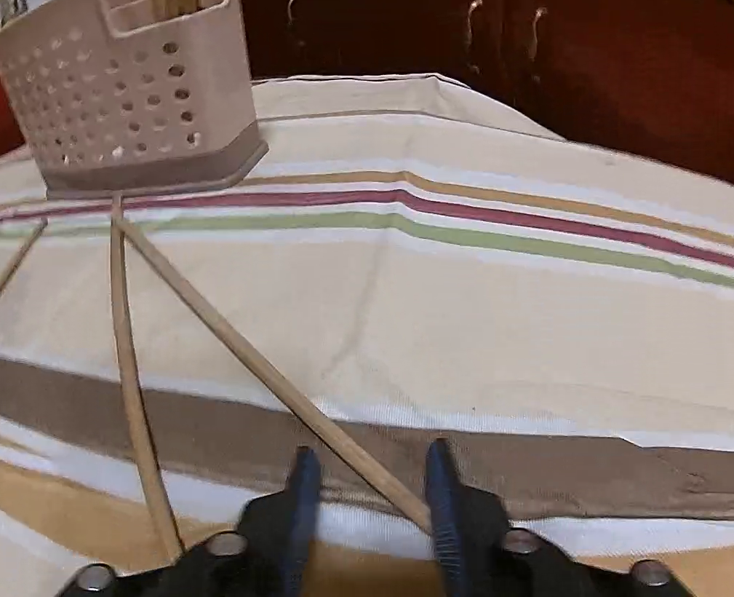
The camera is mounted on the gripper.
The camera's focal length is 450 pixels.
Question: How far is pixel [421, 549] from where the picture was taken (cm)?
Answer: 10.3

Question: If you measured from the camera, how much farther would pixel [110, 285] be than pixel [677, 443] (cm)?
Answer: 7.4

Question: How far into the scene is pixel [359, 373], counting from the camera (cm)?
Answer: 14.6

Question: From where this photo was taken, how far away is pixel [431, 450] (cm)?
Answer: 11.6

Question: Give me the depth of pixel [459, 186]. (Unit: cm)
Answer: 22.8

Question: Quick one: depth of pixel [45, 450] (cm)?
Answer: 13.0

